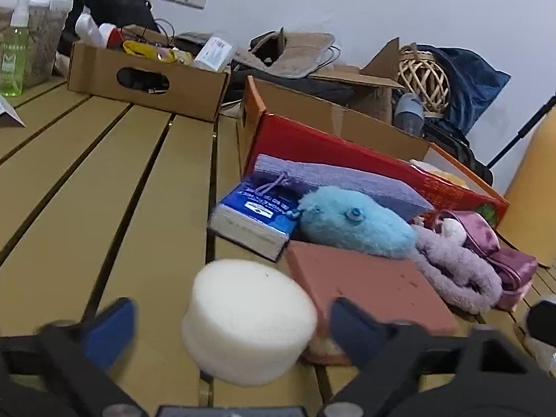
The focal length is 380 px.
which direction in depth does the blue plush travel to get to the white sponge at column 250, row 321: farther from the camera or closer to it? Closer
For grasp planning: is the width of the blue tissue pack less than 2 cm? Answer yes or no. No
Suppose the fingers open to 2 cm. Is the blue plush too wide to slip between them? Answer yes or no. Yes
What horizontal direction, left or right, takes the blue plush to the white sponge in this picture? Left
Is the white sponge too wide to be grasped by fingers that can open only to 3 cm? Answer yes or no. Yes
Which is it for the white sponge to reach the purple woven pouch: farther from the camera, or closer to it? Farther
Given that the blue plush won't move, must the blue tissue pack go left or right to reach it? Right
